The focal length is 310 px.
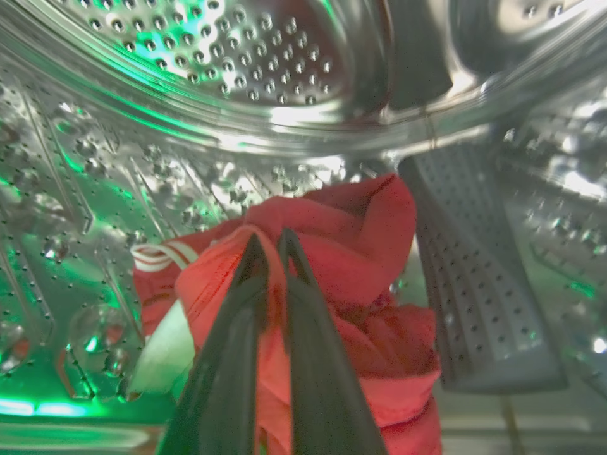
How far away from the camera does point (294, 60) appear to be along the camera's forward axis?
0.271 meters

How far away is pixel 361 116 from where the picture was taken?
0.305 m

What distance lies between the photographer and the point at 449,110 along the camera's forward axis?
28.8 centimetres

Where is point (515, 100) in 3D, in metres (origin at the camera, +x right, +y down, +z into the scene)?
(0.175, -0.105, 0.264)

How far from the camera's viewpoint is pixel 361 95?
0.967 feet

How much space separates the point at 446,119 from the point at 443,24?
0.079m

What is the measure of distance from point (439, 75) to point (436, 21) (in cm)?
4.8

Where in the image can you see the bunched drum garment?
(358, 240)

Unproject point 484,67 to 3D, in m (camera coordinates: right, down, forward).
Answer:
(0.150, -0.134, 0.263)

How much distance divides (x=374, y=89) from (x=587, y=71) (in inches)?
6.21

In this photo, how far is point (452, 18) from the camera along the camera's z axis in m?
0.230

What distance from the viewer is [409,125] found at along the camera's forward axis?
0.969 ft

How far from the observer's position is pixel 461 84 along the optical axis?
27.6 cm

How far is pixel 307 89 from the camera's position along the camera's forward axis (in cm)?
29.0
